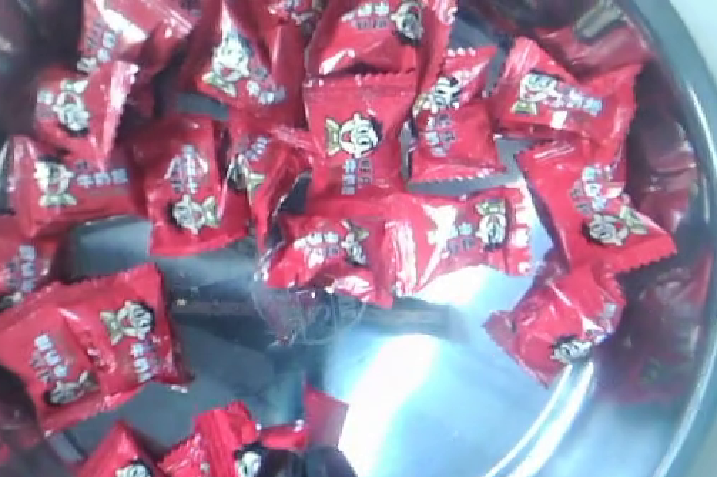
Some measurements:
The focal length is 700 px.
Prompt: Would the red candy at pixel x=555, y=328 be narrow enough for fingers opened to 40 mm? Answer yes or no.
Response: yes

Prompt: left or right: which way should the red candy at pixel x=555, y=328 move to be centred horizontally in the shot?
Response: left

